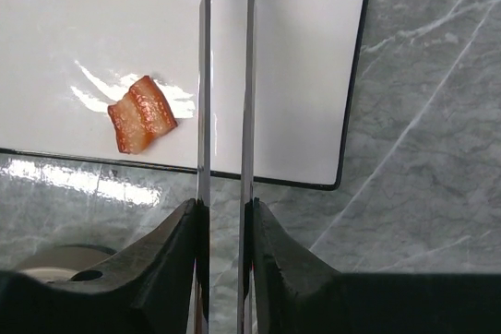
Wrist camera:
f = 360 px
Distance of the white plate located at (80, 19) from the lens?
Roughly 20.3 cm.

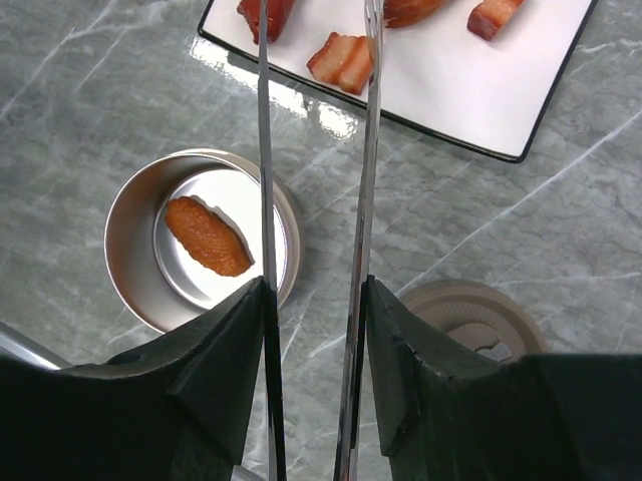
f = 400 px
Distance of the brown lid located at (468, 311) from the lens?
Roughly 25.3 cm.

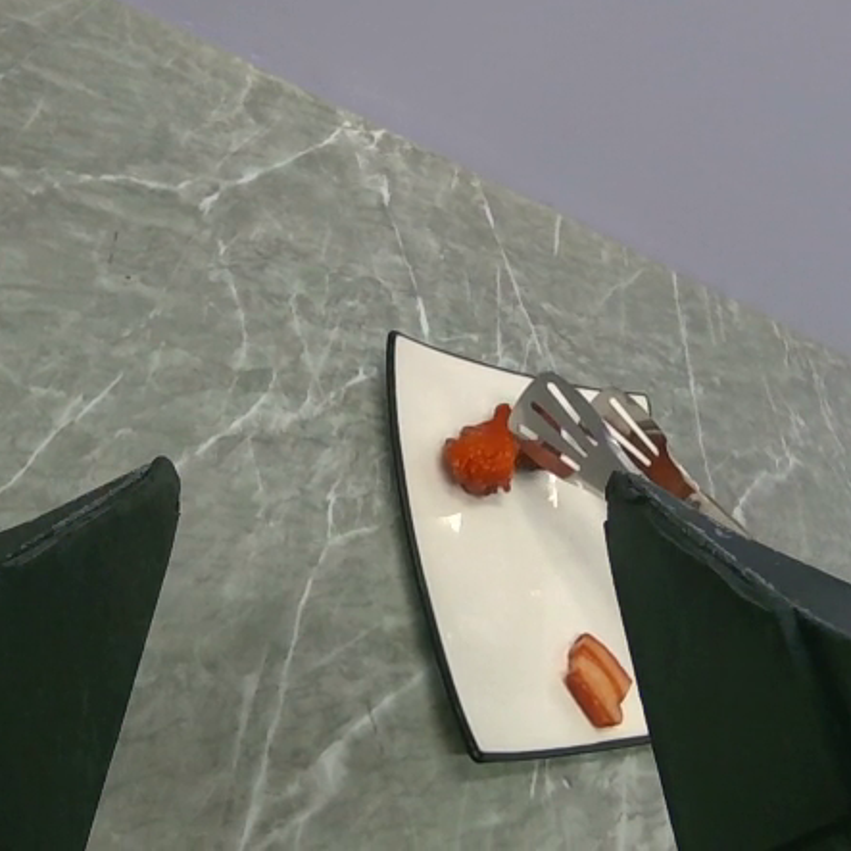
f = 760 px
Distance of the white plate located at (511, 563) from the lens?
Roughly 38.3 cm.

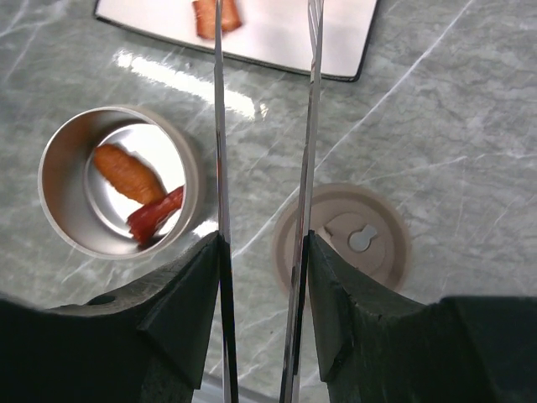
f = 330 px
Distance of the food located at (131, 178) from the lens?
Roughly 26.6 cm.

